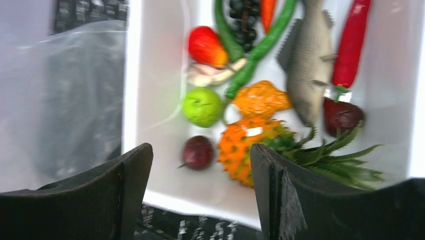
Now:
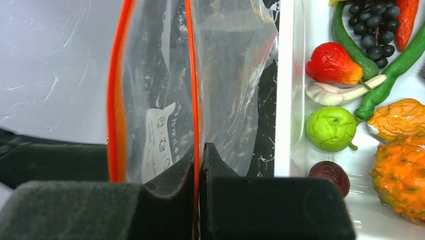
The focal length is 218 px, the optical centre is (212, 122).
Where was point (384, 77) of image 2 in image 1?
[244, 60]
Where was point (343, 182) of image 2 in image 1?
[203, 154]
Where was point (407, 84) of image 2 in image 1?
[268, 66]
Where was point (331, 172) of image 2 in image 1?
[193, 146]
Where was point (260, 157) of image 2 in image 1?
hidden
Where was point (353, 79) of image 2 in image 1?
[218, 63]
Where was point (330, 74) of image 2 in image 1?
[201, 57]
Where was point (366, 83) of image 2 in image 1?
[231, 66]
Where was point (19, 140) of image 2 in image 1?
moved
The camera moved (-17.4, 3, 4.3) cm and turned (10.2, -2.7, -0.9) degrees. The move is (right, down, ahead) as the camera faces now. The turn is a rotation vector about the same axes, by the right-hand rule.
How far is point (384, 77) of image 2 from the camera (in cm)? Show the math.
Match in image 1: (244, 60)
Lens distortion: small
Corrected for the turn = (244, 60) rotated by (-10.2, 2.7, 0.9) degrees = (254, 101)
Disparity in x = 254 − 384 = -130 px
Pixels from centre = 254 − 212 = 42 px
Depth = (focal length × move right − pixels from centre × move ahead) ÷ disparity = (218 × (-17.4) − 42 × 4.3) ÷ (-130) = (-3793.2 − 180.6) ÷ (-130) = -3973.8 ÷ (-130) = 30.6 cm
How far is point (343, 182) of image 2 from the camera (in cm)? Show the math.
Match in image 1: (203, 154)
Lens distortion: small
Corrected for the turn = (203, 154) rotated by (-10.2, 2.7, 0.9) degrees = (212, 195)
Disparity in x = 212 − 343 = -131 px
Pixels from centre = 212 − 212 = 0 px
Depth = (focal length × move right − pixels from centre × move ahead) ÷ disparity = (218 × (-17.4) − 0 × 4.3) ÷ (-131) = (-3793.2 − 0) ÷ (-131) = -3793.2 ÷ (-131) = 29.0 cm
